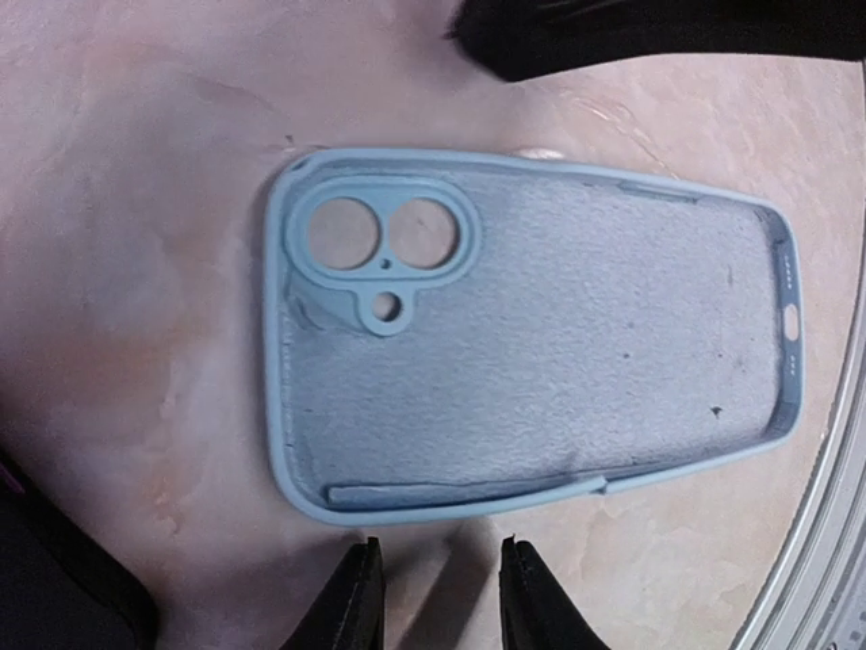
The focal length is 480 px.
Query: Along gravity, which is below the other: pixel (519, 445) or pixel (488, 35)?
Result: Pixel (519, 445).
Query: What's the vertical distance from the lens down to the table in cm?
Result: 10.1 cm.
